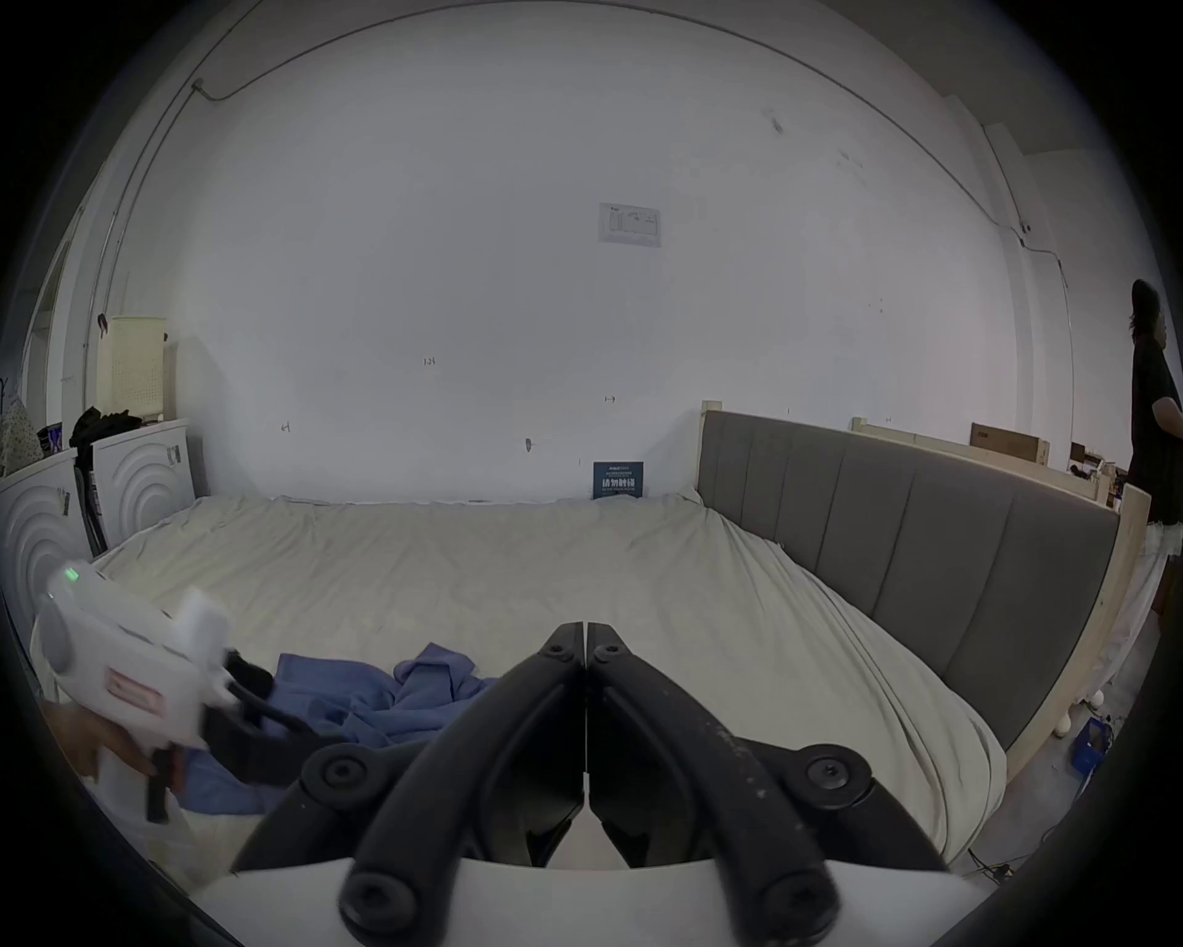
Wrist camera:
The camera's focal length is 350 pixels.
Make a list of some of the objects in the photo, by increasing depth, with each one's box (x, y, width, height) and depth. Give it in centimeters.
- blue cloth: [179, 644, 316, 170]; 29.9 cm
- blue object: [593, 462, 50, 37]; 121.1 cm

